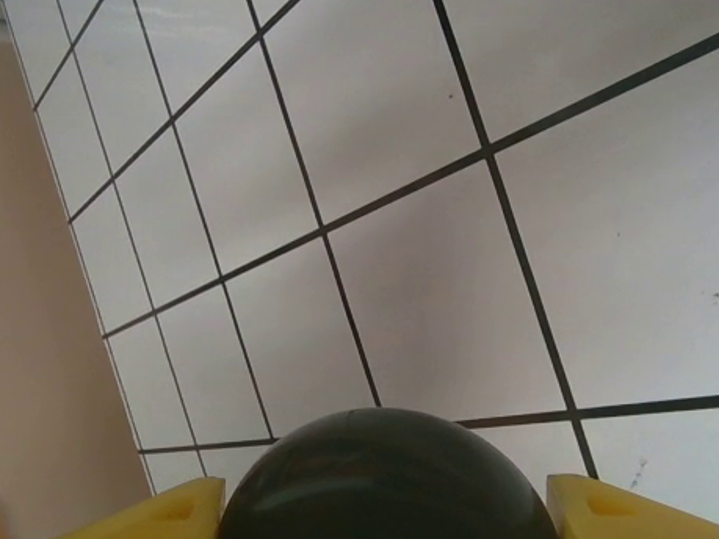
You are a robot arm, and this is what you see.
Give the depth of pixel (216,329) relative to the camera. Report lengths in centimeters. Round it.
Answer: 39 cm
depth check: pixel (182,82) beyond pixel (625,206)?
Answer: Yes
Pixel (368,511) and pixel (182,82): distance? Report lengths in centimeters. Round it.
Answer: 33 cm
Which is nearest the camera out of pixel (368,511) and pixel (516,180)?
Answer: Pixel (368,511)
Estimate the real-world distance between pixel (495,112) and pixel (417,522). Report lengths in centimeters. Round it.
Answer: 17 cm
